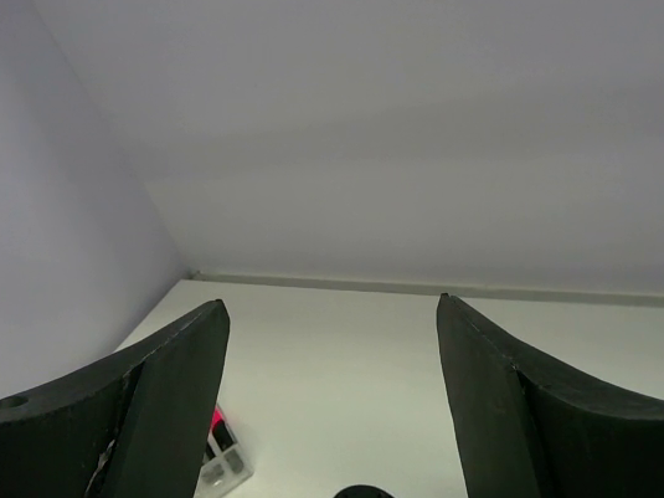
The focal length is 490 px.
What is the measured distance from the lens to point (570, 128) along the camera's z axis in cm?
56.0

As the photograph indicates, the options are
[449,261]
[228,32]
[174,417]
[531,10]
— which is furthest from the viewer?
[449,261]

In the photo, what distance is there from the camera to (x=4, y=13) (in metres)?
0.720

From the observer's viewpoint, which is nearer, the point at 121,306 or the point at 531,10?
the point at 531,10

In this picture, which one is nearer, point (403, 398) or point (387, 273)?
point (403, 398)

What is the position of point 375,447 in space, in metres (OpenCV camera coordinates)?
(0.052, 0.235, 0.580)

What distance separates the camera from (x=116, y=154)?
88.8cm

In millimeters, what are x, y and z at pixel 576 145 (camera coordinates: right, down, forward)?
(291, -123, 570)

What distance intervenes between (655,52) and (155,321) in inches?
33.69

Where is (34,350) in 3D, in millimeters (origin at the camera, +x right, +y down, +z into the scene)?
(-465, 159, 776)

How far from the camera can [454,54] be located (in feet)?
1.847

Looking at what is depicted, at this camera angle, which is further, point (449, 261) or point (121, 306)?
point (121, 306)

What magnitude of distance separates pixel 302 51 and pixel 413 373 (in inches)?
17.68

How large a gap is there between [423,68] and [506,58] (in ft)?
0.320

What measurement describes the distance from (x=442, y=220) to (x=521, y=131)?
17.6 cm

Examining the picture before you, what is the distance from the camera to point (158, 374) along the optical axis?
3.82 inches

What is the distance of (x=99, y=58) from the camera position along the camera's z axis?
78.6 cm

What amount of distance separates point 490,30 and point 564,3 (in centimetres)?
7.6

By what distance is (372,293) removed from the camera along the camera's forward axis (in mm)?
809

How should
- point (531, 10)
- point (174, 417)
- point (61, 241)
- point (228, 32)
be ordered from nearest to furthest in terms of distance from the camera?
point (174, 417) → point (531, 10) → point (228, 32) → point (61, 241)

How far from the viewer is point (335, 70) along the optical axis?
63.6cm

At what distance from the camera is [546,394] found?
2.92 inches

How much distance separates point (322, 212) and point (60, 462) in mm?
738
